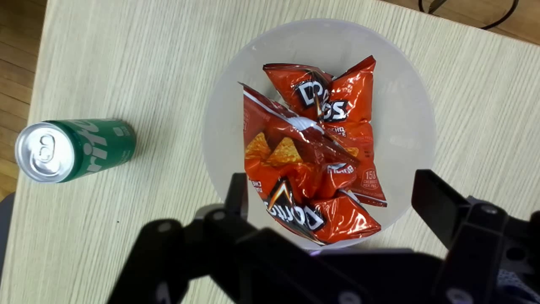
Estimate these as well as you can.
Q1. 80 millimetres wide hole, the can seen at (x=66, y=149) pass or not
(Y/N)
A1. Y

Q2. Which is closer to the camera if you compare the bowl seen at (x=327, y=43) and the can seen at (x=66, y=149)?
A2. the can

